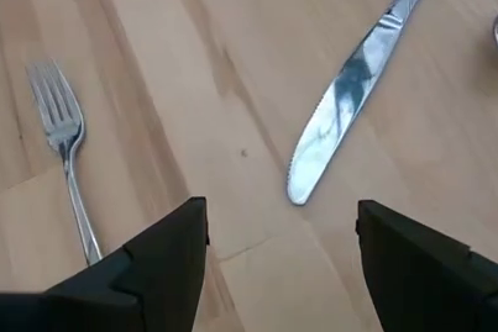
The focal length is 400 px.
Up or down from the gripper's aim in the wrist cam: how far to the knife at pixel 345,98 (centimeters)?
0.7 up
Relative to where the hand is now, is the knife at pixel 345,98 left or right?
right
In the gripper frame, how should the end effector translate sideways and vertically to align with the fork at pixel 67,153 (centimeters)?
10.3 left and 2.1 down
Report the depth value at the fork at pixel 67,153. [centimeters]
20.4
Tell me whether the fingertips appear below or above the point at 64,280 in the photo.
above
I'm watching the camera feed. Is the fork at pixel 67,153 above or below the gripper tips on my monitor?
above
